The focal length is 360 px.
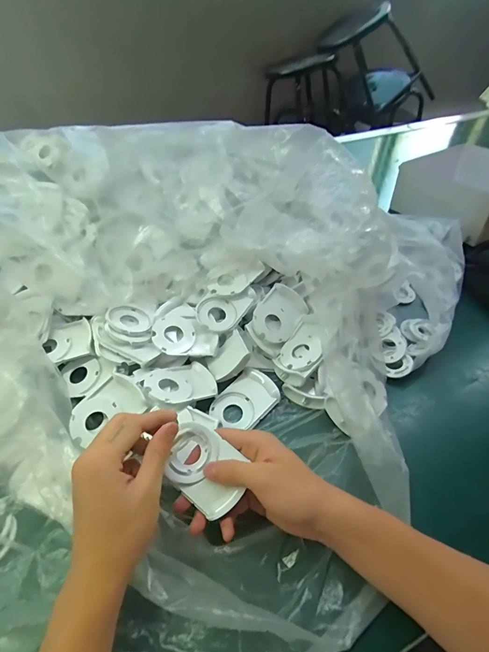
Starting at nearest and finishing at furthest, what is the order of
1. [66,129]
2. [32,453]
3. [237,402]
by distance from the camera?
[32,453], [237,402], [66,129]

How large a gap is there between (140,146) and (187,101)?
154.0 centimetres

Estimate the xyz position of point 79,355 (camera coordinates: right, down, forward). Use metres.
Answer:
(-0.202, 0.036, 0.438)

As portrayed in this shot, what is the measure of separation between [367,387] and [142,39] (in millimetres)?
1942

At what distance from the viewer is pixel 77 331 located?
1.497 feet

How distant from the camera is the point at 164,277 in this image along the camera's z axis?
0.503m

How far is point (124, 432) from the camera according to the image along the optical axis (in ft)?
0.941

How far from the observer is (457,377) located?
0.469 metres

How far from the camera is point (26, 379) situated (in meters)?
0.363

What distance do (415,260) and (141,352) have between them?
0.448m

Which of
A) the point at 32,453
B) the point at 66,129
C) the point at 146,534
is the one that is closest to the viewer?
the point at 146,534

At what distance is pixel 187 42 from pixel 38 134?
1438 millimetres

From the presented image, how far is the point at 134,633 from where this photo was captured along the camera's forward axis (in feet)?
0.923

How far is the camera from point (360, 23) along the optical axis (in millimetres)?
1472

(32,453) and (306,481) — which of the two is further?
(32,453)

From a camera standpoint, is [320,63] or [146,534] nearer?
[146,534]

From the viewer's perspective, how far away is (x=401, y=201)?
29.78 inches

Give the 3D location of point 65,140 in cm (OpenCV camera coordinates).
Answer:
(-28.2, -29.1, 56.3)

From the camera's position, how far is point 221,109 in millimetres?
1828

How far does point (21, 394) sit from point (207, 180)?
1.309 ft

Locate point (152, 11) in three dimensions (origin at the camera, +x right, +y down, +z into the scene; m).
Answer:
(-0.406, -1.379, 1.575)

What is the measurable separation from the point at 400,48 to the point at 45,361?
1848mm

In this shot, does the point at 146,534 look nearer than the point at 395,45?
Yes
